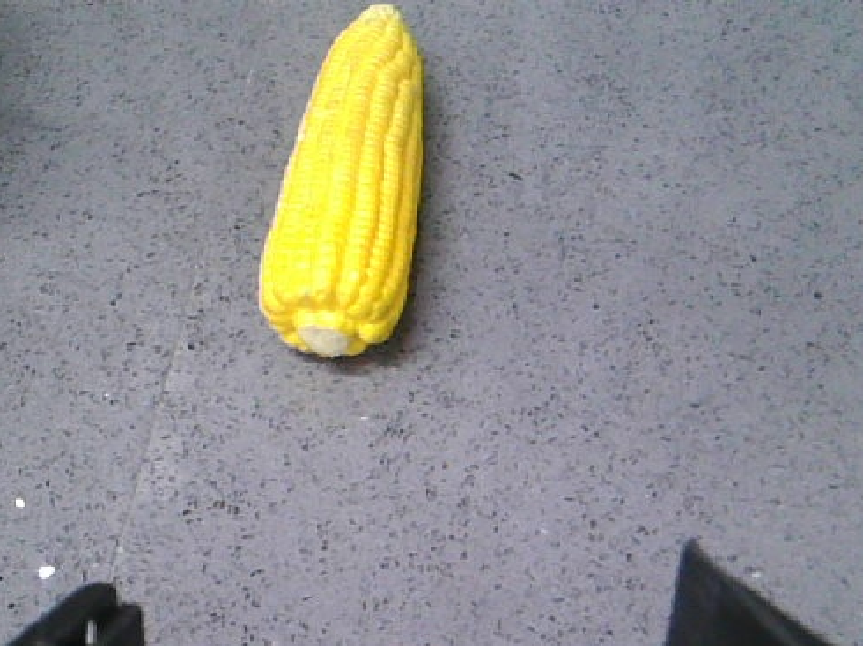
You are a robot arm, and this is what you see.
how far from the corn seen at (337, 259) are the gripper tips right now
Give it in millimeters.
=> 187 mm
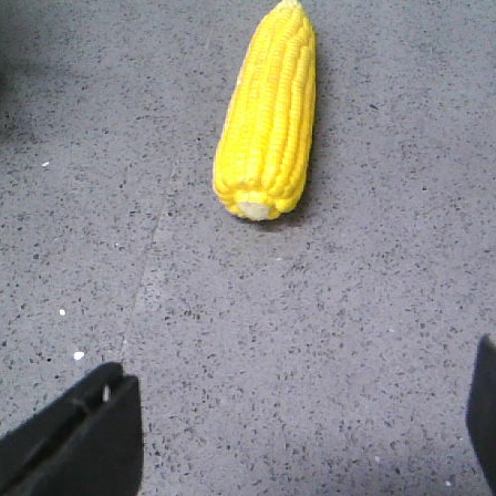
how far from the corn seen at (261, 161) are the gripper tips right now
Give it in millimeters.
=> 186 mm
